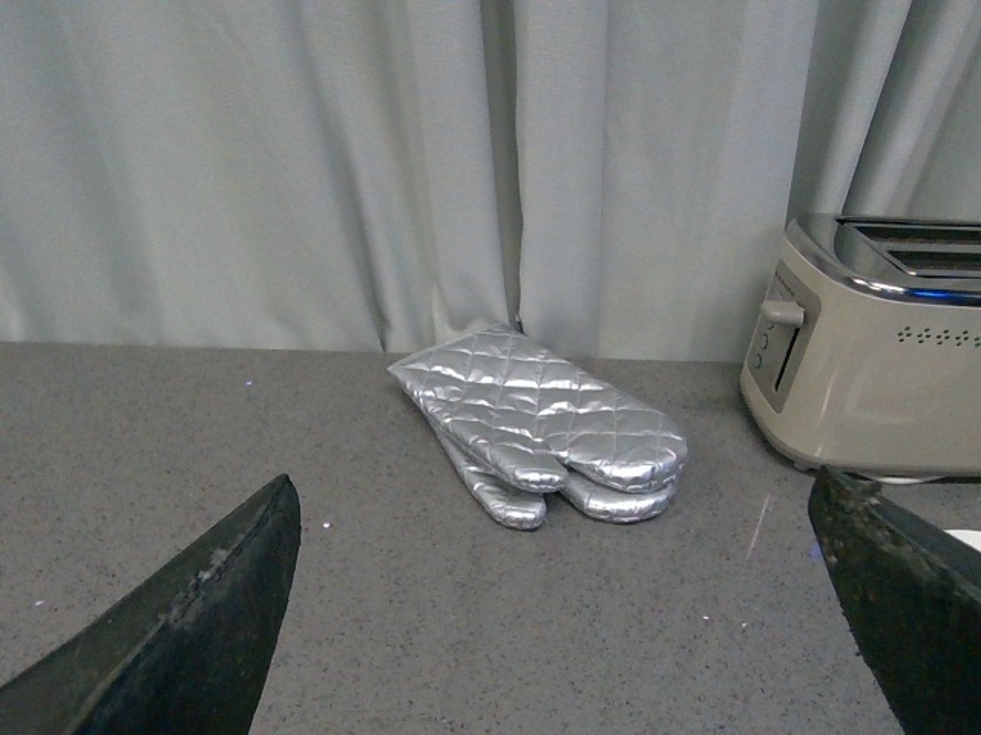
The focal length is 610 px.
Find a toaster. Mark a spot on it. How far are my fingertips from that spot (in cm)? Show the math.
Where the fingertips would meet: pixel (552, 487), depth ≈ 10.2 cm
Toaster: pixel (860, 378), depth ≈ 46.5 cm
Ahead = object depth - fingertip depth = 46.5 - 10.2 = 36.3 cm
Right of the fingertips ≈ 27.4 cm
Down from the fingertips ≈ -1.7 cm
Total distance = √(ahead² + right² + down²) = √(36.3² + 27.4² + (-1.7)²) = 45.5 cm
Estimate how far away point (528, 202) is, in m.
0.572
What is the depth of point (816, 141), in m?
0.563
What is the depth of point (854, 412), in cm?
48.1
